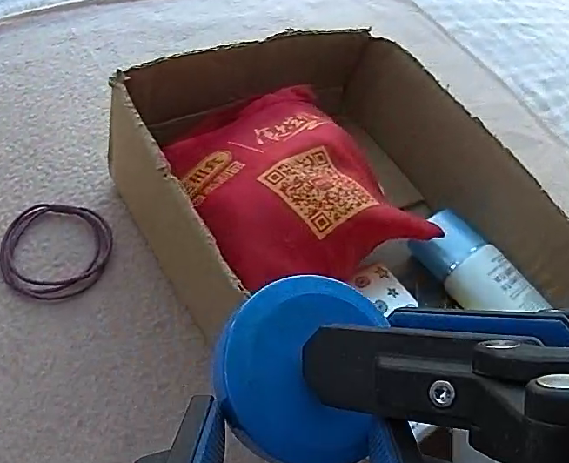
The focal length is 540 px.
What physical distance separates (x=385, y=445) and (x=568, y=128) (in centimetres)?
45.3

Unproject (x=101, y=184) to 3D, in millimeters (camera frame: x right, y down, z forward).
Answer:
(-93, -25, 260)

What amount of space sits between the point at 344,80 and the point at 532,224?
14.2 cm

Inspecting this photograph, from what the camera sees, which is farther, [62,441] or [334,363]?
[62,441]

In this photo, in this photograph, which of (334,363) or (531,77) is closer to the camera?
(334,363)

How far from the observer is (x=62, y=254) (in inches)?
9.06

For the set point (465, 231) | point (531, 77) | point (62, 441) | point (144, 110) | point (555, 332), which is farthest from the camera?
point (531, 77)

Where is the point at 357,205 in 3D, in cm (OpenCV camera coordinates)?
(2.8, -1.0, 20.6)

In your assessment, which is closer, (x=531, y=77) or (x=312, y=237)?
(x=312, y=237)

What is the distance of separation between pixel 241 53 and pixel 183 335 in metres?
0.138

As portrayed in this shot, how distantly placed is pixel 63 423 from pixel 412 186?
229mm

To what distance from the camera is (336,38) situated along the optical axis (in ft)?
0.940

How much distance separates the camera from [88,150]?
27.1 centimetres

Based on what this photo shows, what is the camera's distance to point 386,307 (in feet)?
0.715

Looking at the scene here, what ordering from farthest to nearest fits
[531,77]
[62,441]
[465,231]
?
[531,77], [465,231], [62,441]

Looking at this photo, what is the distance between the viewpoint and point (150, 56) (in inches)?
13.16

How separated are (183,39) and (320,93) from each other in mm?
113

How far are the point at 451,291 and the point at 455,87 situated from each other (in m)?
0.231

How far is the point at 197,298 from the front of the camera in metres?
0.212

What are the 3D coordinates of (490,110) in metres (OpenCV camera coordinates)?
(0.168, -0.101, 0.411)

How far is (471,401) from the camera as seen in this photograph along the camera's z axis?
0.081 m

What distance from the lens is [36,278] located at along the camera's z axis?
22.0 cm

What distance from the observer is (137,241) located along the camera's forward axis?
246 mm
